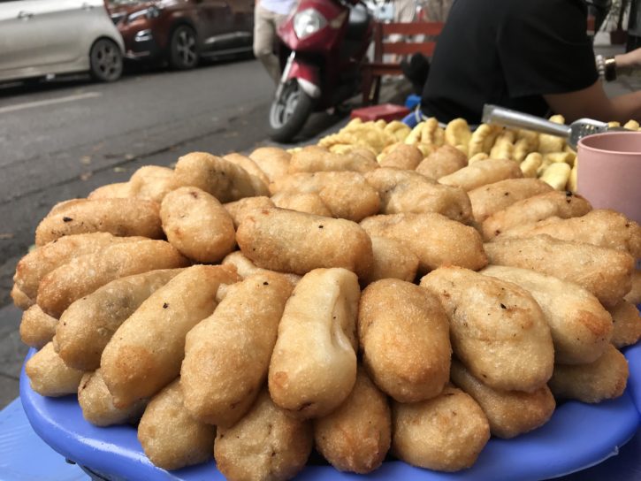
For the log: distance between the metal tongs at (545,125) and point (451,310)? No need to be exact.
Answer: 42 cm
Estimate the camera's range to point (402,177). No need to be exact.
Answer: 104 cm
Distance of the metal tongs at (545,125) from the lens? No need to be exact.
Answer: 124 cm
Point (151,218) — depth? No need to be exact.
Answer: 102 cm
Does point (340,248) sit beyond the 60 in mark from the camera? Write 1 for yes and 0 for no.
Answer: 0
